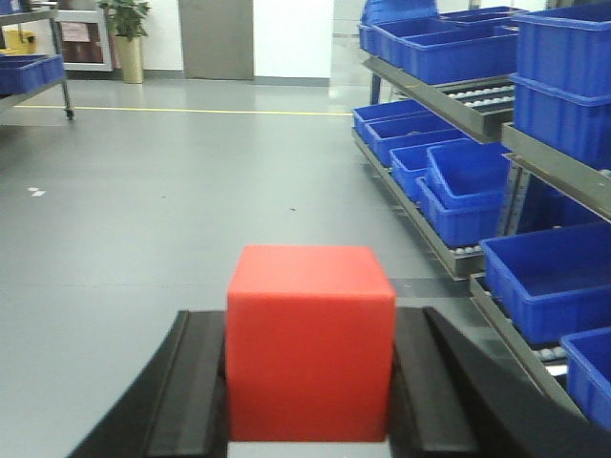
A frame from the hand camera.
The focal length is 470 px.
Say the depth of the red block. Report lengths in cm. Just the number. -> 11.0
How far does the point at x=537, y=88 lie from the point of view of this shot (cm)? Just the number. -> 98.7
